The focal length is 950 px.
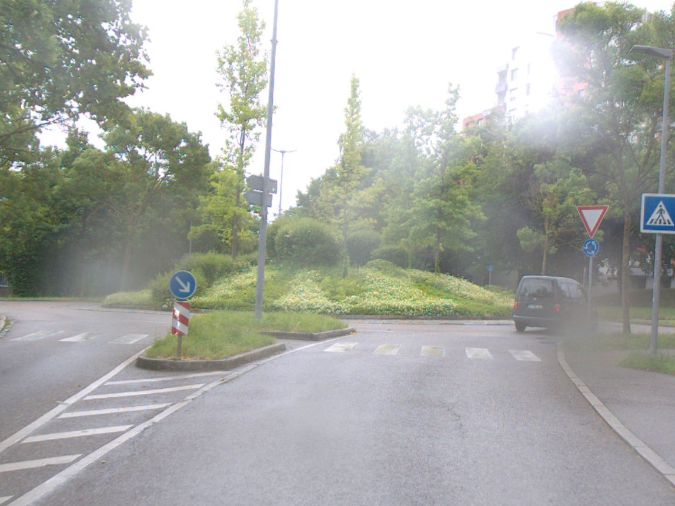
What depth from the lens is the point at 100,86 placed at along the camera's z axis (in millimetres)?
15404

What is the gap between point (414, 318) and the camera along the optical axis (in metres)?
35.3

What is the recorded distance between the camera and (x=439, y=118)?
43.9 metres

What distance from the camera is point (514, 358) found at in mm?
20025

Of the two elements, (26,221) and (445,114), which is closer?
(445,114)

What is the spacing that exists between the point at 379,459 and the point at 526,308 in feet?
74.4

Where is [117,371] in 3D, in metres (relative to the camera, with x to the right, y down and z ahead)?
(-3.43, 1.77, 14.88)

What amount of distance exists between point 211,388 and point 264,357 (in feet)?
7.01

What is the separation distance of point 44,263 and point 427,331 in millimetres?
40790

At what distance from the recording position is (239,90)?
42039mm

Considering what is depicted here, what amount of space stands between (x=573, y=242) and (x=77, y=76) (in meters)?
9.93

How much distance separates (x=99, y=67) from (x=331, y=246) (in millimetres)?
25961

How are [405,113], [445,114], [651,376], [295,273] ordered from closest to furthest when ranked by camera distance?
1. [651,376]
2. [295,273]
3. [445,114]
4. [405,113]

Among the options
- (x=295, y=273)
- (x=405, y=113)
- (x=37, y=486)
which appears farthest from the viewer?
(x=405, y=113)

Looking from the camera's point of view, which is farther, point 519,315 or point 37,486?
point 519,315

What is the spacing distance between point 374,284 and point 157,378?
79.1 feet

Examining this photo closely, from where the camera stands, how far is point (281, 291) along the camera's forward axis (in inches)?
1494

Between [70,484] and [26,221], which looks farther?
[26,221]

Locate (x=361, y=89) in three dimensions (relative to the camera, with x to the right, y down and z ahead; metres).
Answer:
(1.04, -6.64, 40.58)

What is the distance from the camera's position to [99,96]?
1618cm

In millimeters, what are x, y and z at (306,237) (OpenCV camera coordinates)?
(-1321, -648, 41022)

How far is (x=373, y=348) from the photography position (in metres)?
21.3

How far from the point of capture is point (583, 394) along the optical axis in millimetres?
13880
